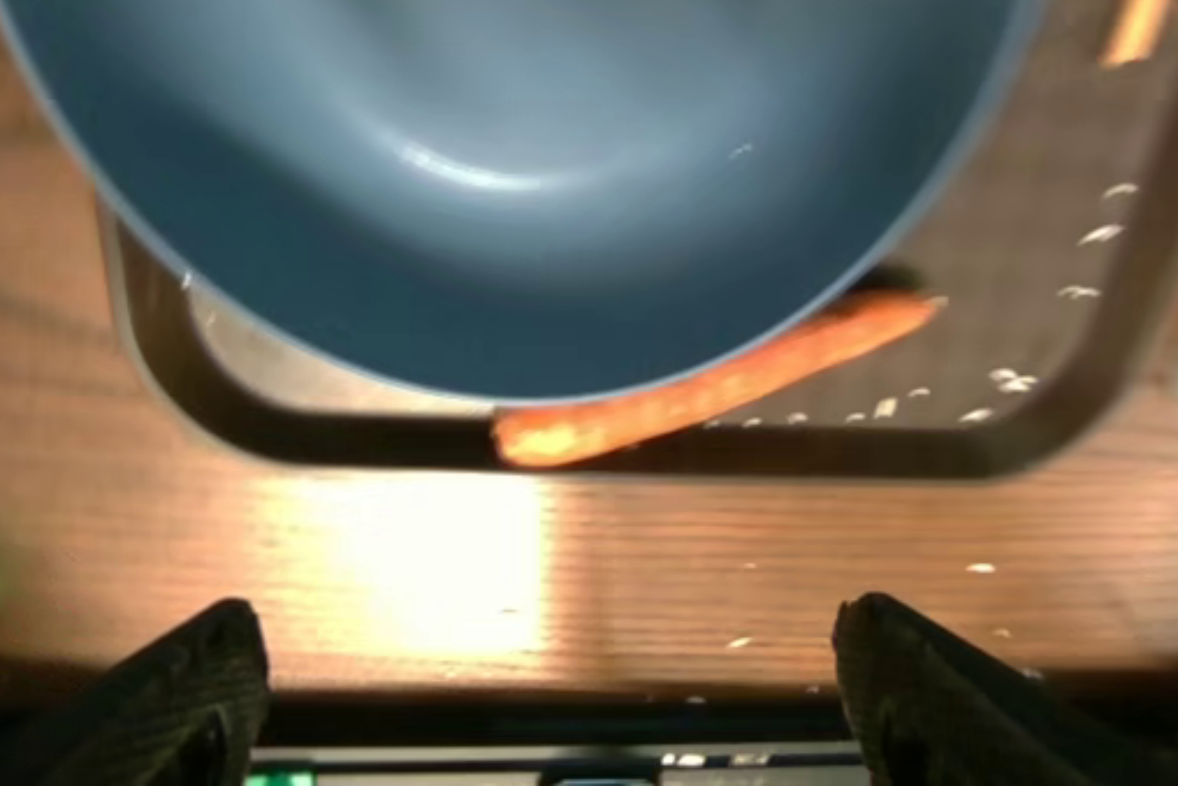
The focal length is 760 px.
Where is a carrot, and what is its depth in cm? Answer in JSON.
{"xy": [548, 437], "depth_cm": 20.4}
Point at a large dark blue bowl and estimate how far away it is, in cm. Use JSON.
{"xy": [532, 168], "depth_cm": 19.9}
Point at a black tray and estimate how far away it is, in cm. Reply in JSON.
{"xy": [961, 404], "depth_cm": 24.5}
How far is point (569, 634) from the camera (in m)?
0.271
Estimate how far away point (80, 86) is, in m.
0.149
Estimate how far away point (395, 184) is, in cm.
19.6
